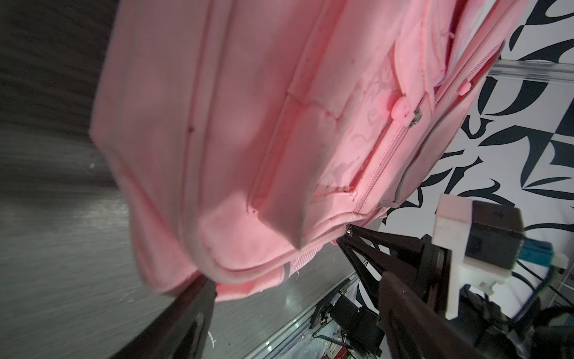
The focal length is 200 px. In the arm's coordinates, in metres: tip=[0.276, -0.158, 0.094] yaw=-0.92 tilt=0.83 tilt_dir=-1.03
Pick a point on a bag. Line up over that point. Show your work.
Bag: pixel (335, 86)
Going straight down, the gripper lands at: (205, 205)
Offset right in the picture ≈ 0.021 m
Offset up in the picture ≈ 0.081 m
Picture right, in the arm's axes = (cos(yaw), sin(yaw)) = (cos(-0.92), sin(-0.92)) = (0.606, -0.796)
Picture up, in the arm's axes = (-sin(yaw), cos(yaw)) = (0.796, 0.606)
Move = offset right · picture right + offset up · picture up = 0.021 · (0.606, -0.796) + 0.081 · (0.796, 0.606) = (0.077, 0.032) m
Target = tip + move = (0.276, -0.158) + (0.077, 0.032) = (0.353, -0.126) m
Distance to move = √(0.077² + 0.032²) = 0.083 m
Lined up already (within 0.02 m)? 0.083 ≥ 0.02, so no
